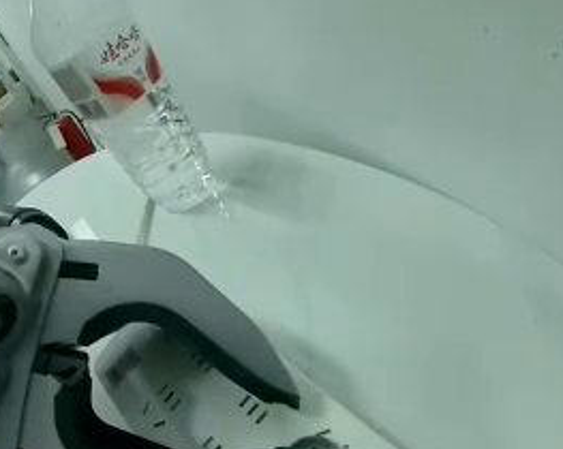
Input: For the point at (422, 319) and the point at (285, 5), whose distance to the camera is larger?
(A) the point at (422, 319) (B) the point at (285, 5)
Output: B
Input: I need the actual distance from the point at (105, 349) to the point at (452, 18), not the on-screen one.
(A) 47 centimetres (B) 28 centimetres
Output: B
Input: The point at (452, 18) — depth?
(A) 8 centimetres (B) 4 centimetres (C) 28 centimetres (D) 15 centimetres
Output: D
Input: How far off is the point at (422, 319) from the point at (52, 268)?
(A) 19 centimetres (B) 12 centimetres
Output: A
Input: What's the depth to the point at (328, 257)?
(A) 5 centimetres (B) 23 centimetres (C) 3 centimetres (D) 11 centimetres
Output: B
Input: What is the depth value of the point at (52, 268)?
(A) 5 centimetres (B) 19 centimetres (C) 10 centimetres (D) 3 centimetres
Output: C
Input: What's the camera depth reading for the point at (232, 52)?
(A) 31 centimetres (B) 45 centimetres
Output: A
Input: I want to know how far the point at (285, 5) is from the point at (232, 52).
(A) 1 centimetre (B) 2 centimetres (C) 5 centimetres (D) 10 centimetres
Output: D
